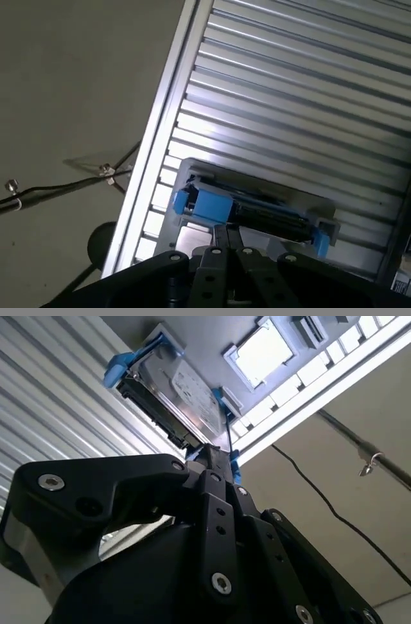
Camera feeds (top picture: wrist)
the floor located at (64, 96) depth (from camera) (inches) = 46
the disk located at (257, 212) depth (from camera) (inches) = 8
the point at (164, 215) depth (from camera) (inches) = 14
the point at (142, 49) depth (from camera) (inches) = 45
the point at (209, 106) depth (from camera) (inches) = 14
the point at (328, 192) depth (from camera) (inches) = 14
